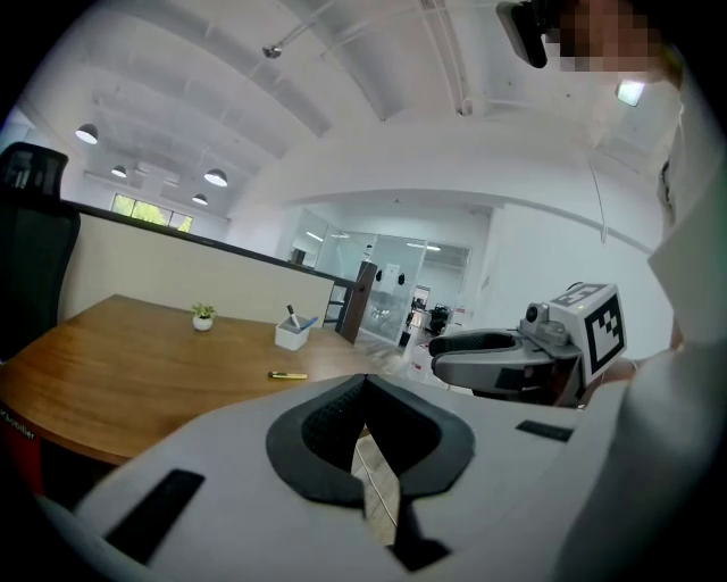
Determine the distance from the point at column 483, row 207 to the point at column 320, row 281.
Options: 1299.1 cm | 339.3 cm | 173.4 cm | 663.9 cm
339.3 cm
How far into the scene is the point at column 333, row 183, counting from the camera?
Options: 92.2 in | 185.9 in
92.2 in
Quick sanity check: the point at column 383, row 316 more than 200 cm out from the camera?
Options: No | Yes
Yes
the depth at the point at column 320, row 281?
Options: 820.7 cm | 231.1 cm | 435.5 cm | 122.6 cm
122.6 cm
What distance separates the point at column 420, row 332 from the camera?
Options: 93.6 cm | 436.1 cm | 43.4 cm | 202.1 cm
436.1 cm
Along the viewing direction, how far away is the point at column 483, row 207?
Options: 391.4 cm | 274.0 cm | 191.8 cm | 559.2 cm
274.0 cm
